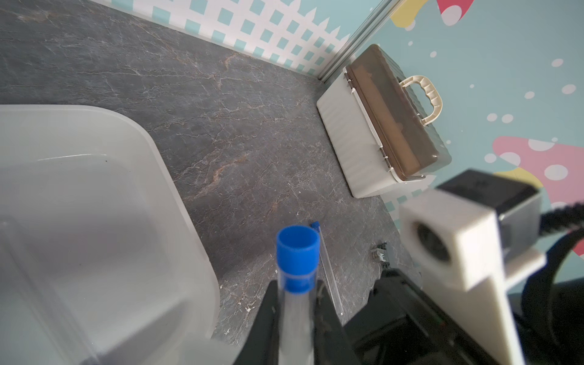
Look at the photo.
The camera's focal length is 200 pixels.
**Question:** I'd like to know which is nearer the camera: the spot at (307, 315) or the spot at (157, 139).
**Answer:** spot at (307, 315)

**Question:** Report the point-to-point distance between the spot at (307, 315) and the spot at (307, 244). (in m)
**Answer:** 0.027

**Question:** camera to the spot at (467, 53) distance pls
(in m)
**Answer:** 0.510

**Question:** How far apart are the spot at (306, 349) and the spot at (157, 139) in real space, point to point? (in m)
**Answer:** 0.311

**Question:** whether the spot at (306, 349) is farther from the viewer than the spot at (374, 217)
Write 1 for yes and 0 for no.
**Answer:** 0

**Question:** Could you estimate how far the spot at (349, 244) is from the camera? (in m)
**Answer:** 0.458

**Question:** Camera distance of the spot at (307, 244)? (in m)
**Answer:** 0.067

